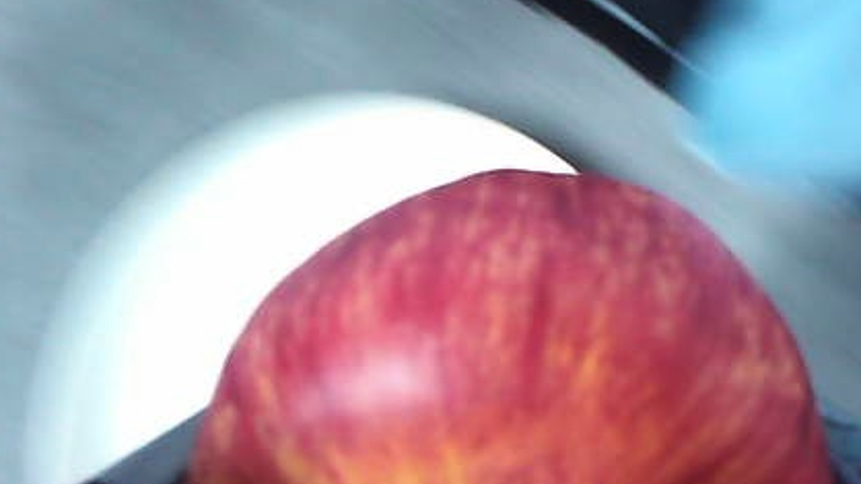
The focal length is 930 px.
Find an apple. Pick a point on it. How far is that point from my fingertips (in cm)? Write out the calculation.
Where the fingertips would meet: at (516, 394), depth ≈ 13.4 cm
Apple: at (526, 357), depth ≈ 8.4 cm
Forward = object depth - fingertip depth = 8.4 - 13.4 = -5.0 cm
Right of the fingertips ≈ 0.1 cm
Down from the fingertips ≈ -1.3 cm
Distance = √(forward² + right² + down²) = √((-5.0)² + 0.1² + (-1.3)²) = 5.2 cm
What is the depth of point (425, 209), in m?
0.097
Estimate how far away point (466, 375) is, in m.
0.084
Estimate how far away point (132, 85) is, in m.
0.345
